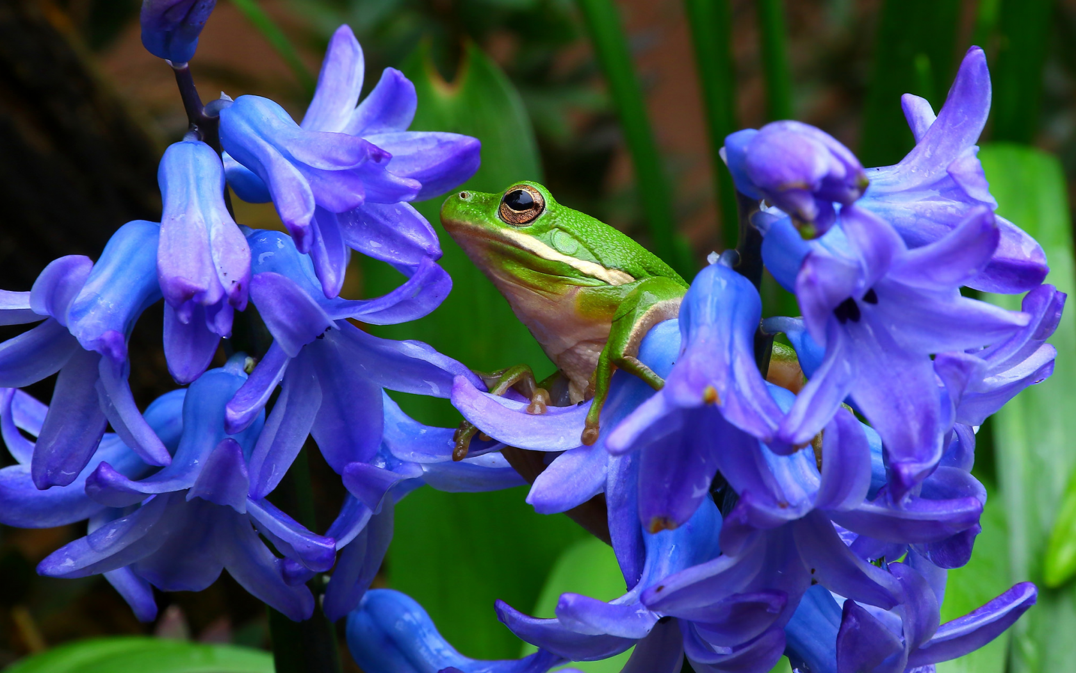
How far does the camera sit from the frog seen at (564, 293)?
=> 5.3 inches.
